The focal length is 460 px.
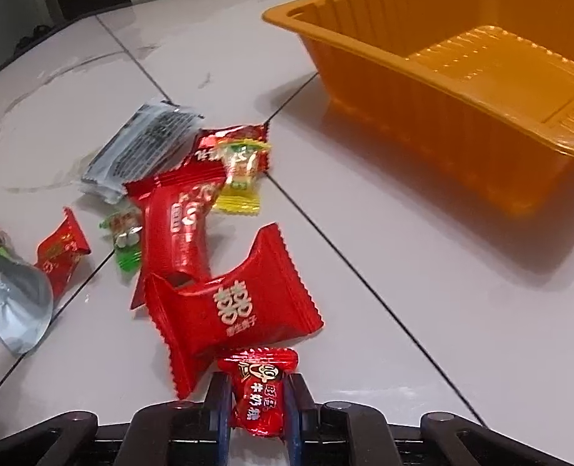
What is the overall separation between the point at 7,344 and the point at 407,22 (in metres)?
0.351

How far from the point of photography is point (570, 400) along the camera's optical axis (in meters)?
0.158

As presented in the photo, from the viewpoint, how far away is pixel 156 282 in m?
0.169

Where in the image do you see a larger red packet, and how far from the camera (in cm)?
[233,316], 17.6 cm

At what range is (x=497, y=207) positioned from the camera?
0.234 metres

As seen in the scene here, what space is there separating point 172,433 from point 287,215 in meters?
0.169

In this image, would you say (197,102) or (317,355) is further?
(197,102)

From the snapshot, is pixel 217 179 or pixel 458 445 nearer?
pixel 458 445

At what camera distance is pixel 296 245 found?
22.9 centimetres

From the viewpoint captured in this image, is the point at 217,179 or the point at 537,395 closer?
the point at 537,395

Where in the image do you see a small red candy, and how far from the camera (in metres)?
(256, 391), 0.139 metres

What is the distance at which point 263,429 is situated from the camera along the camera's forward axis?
0.137m

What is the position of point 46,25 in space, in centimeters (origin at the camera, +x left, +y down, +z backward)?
(156.3, -142.2, -260.7)

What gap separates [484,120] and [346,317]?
0.362 feet

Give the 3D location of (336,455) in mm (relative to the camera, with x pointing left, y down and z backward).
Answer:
(-11, 45, -88)

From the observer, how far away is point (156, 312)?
167mm

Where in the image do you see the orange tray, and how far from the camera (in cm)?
(496, 72), 32.9 cm

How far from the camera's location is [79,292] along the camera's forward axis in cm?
22.2

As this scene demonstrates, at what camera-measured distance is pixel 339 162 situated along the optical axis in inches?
10.62

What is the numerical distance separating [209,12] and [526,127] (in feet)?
1.346
